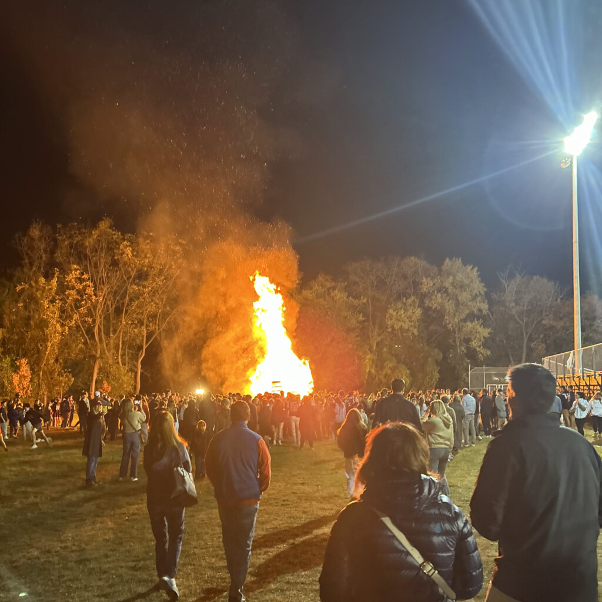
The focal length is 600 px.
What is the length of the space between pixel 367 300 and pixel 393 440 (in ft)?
149

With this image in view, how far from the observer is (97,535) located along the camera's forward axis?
845 cm

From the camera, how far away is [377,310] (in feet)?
156

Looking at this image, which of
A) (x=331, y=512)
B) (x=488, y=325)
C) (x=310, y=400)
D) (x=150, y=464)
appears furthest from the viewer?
(x=488, y=325)

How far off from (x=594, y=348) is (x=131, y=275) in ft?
89.9

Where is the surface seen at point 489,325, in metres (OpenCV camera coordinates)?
(16.63, 2.15, 53.06)

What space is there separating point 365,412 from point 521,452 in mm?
18159

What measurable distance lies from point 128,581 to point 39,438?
1951cm

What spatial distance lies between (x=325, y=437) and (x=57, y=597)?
60.1 feet

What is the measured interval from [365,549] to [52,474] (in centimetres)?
1371

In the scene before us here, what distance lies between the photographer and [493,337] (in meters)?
52.6

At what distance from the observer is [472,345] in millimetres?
48125

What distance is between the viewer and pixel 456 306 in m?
49.2

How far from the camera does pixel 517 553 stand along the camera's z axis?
2.89m

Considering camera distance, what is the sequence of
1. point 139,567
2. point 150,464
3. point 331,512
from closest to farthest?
point 150,464, point 139,567, point 331,512

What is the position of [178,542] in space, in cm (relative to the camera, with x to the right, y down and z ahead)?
(-118, 233, 579)

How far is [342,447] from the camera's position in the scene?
28.6 ft

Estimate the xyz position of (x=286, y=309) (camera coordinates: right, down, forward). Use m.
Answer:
(-0.99, 0.59, 41.28)

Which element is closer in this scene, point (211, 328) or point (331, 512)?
point (331, 512)

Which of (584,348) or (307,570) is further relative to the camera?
(584,348)

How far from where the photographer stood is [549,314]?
5181 centimetres

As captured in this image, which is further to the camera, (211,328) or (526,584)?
(211,328)

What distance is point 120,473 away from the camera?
43.2 ft
